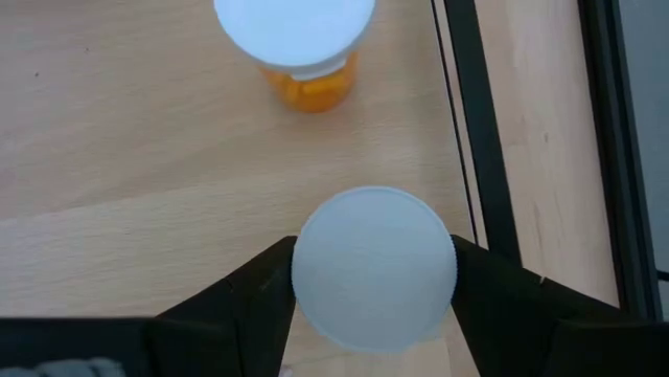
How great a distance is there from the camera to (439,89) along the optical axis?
0.508 ft

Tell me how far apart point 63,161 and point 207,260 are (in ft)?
0.269

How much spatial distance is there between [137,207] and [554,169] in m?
0.323

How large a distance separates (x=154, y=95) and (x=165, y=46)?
0.077ft

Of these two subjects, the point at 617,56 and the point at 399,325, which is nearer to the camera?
the point at 399,325

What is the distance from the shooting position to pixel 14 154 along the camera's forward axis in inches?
6.14

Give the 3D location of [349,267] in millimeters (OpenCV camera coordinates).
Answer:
(4, 20, 86)

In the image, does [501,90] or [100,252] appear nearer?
[100,252]

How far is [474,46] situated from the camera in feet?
0.415

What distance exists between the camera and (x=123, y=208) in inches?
6.11

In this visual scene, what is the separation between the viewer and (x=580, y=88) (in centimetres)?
30.0

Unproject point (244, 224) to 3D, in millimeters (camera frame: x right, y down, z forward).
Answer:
(-42, 16, 155)

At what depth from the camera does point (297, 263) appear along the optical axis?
8.7 cm

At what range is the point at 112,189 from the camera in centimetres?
15.5

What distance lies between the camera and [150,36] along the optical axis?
6.16 inches

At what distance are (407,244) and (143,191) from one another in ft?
0.420

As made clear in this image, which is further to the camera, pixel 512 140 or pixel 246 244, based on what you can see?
pixel 512 140

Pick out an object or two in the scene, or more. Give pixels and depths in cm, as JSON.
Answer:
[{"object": "orange bottle", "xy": [296, 42], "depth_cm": 9.0}, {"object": "round white cap", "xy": [373, 268], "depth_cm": 8.5}]
